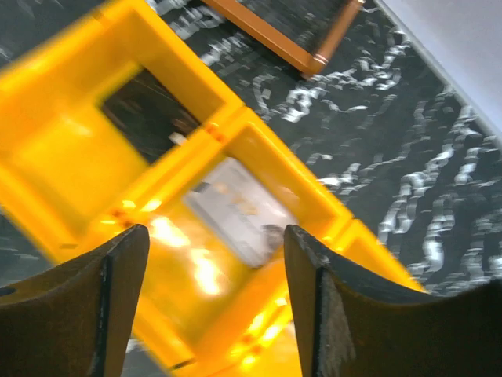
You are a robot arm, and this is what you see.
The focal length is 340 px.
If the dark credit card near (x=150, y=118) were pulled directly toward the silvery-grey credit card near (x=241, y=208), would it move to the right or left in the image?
Right

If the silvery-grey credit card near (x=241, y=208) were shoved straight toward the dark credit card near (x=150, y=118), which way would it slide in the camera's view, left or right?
Left

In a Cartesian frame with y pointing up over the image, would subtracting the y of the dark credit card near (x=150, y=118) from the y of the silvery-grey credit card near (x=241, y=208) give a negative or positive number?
Negative

